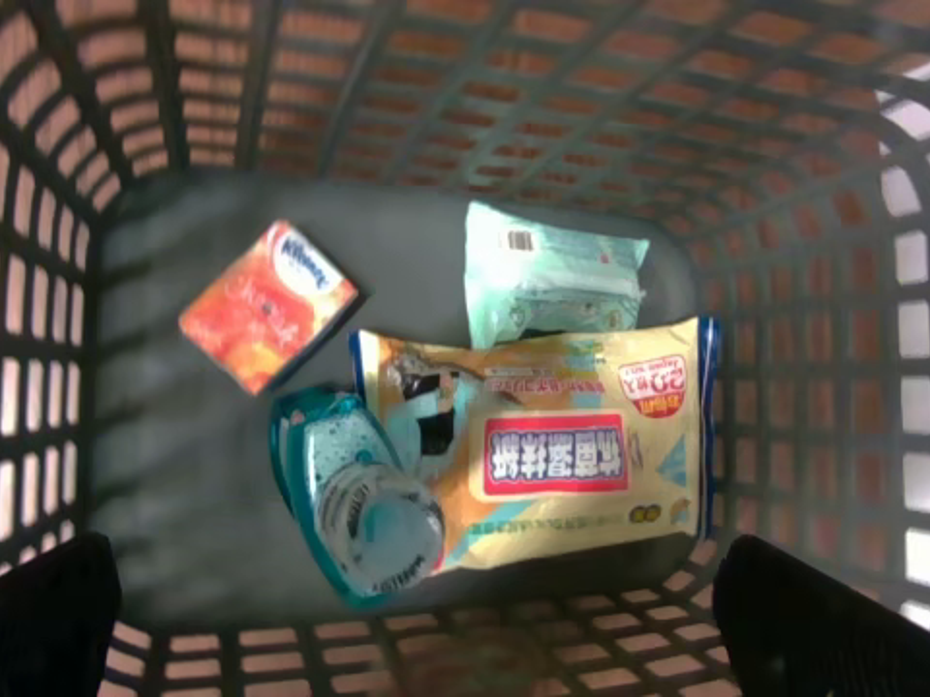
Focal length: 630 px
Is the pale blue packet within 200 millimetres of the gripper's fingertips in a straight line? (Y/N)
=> N
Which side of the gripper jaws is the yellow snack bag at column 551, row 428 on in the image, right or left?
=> right
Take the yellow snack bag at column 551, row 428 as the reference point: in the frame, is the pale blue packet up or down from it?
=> up
